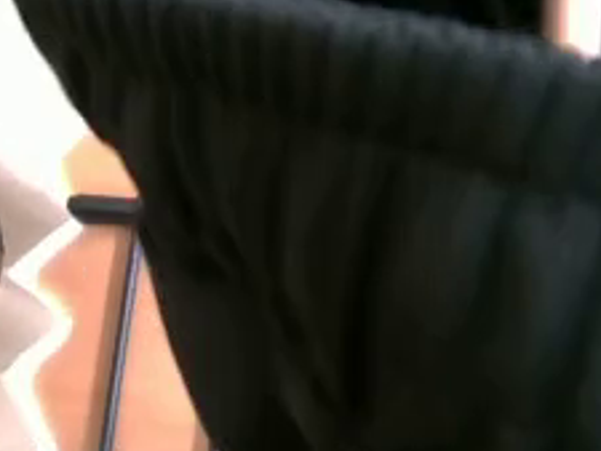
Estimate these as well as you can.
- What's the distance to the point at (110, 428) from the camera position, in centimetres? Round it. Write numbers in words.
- one hundred twenty-seven centimetres
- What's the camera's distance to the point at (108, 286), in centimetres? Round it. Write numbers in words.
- one hundred thirty-four centimetres
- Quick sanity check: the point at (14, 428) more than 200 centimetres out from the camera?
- no
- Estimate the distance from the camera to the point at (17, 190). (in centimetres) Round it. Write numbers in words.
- one hundred twenty-two centimetres
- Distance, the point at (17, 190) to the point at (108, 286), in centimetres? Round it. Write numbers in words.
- twenty-one centimetres
